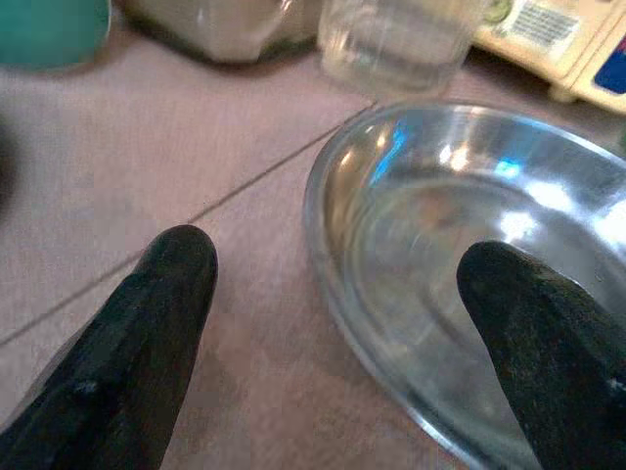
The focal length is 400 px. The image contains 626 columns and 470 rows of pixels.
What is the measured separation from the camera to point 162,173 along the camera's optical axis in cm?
16.3

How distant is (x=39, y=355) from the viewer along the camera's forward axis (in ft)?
0.361

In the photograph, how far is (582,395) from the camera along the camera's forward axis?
61mm

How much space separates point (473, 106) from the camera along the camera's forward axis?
17.2 centimetres

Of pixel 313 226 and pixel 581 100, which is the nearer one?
pixel 313 226

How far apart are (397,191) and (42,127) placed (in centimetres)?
15.4

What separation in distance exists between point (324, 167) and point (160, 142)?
79mm

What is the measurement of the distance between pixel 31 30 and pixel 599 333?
0.719ft

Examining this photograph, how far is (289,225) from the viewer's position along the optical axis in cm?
15.5

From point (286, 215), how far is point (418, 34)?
0.125 m

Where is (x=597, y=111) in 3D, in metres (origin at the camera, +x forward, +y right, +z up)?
(0.245, 0.177, 0.078)

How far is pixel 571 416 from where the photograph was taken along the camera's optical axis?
64mm

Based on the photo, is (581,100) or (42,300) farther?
(581,100)

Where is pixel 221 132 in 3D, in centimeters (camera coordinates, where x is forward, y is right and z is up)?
(18.7, -4.4, 4.9)

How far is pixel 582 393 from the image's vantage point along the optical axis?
0.061m

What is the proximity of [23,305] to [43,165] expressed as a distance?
6.3cm

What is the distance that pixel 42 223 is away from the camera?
0.138 metres

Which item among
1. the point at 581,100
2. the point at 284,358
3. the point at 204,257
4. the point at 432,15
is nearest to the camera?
the point at 204,257

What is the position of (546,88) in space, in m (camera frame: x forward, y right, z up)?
(0.260, 0.153, 0.098)

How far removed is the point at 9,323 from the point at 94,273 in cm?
2.6

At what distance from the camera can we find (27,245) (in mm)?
131

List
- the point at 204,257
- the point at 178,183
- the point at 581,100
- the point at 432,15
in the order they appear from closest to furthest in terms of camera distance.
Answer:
1. the point at 204,257
2. the point at 178,183
3. the point at 432,15
4. the point at 581,100
